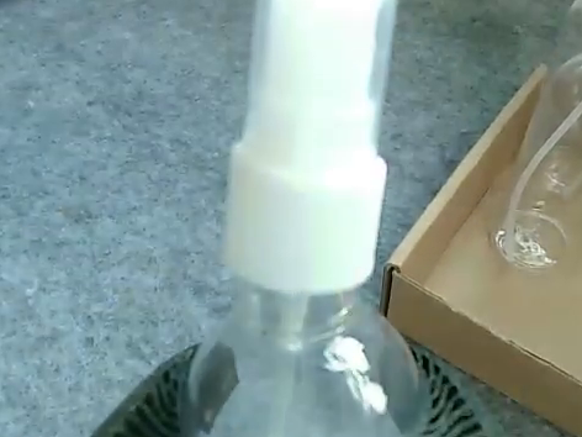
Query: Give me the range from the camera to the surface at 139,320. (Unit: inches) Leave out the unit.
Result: 9.5
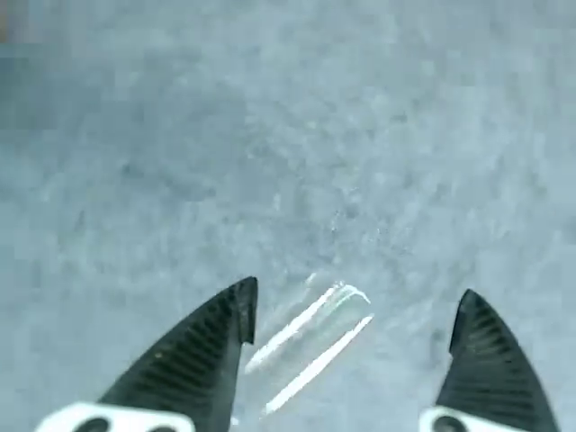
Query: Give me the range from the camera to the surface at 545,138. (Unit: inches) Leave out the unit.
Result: 9.1
